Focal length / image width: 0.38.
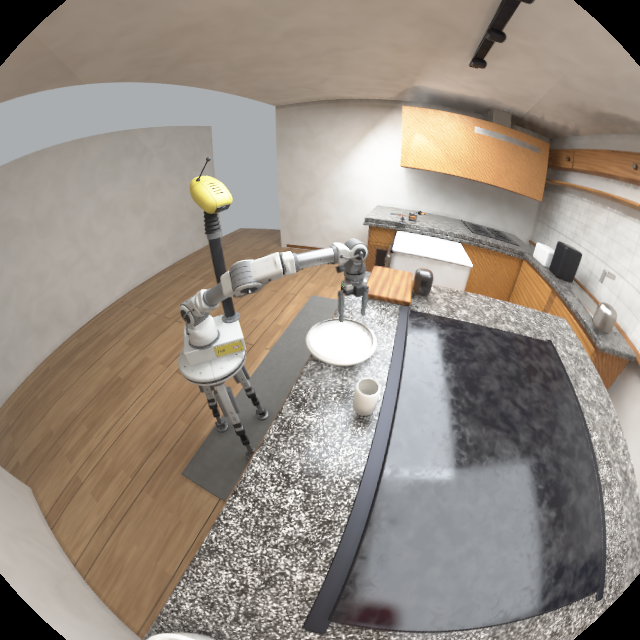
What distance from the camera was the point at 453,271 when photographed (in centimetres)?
206.2

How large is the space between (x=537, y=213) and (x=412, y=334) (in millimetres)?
3846

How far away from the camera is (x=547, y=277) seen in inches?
64.16

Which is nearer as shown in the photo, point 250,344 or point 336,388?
point 336,388

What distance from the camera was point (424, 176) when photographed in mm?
3009

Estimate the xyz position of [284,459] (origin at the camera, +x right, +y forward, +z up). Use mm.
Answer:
(-90, 548, -352)

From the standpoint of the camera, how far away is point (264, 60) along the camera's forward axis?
1.296m

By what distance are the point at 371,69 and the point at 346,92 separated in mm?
1031

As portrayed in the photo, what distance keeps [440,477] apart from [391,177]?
12.546 ft

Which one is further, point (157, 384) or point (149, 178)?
point (149, 178)

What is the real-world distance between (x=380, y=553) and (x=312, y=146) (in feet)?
14.504

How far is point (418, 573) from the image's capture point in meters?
0.281

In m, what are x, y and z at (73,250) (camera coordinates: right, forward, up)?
(-3.519, 2.141, 0.992)

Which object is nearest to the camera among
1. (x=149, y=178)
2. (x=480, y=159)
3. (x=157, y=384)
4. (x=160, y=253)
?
(x=157, y=384)

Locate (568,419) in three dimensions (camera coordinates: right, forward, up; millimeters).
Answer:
(895, 505, -358)

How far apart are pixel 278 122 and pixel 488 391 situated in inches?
178.35

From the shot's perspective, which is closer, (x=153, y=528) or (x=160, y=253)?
(x=153, y=528)

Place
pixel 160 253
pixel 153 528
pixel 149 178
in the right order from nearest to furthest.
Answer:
1. pixel 153 528
2. pixel 149 178
3. pixel 160 253

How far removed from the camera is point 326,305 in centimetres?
284.4

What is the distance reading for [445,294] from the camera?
4.011 ft

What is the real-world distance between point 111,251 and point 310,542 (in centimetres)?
437.3

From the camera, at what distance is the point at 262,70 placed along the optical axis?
151.8cm

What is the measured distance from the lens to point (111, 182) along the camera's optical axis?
2.386 meters
